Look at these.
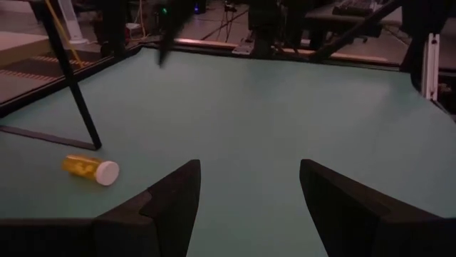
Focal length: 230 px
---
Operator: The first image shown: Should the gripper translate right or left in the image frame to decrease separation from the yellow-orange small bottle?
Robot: left
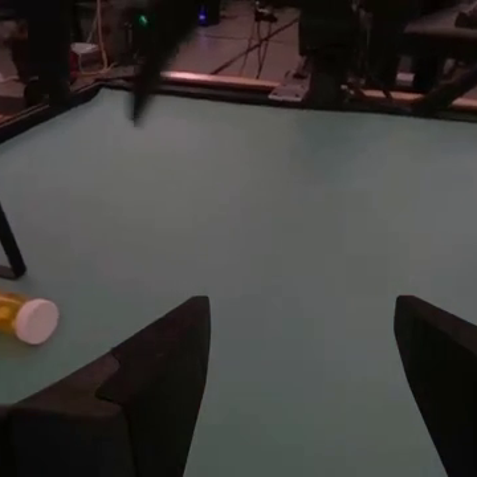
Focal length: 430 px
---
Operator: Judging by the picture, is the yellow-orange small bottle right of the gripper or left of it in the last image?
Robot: left
